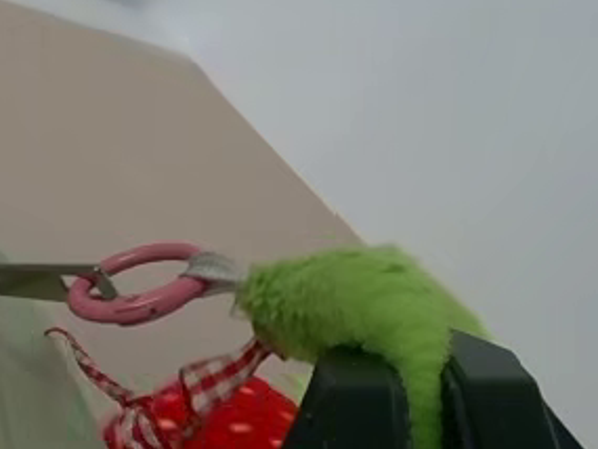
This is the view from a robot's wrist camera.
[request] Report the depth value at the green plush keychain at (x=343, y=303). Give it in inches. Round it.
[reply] 4 inches
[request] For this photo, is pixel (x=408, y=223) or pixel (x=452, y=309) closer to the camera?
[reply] pixel (x=452, y=309)
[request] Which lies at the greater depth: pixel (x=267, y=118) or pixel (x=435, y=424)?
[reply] pixel (x=267, y=118)
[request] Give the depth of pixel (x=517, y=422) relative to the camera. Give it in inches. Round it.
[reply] 3 inches
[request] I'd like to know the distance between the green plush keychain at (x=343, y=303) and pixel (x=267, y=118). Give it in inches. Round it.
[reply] 30 inches
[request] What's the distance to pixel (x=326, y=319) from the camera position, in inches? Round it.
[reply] 4 inches
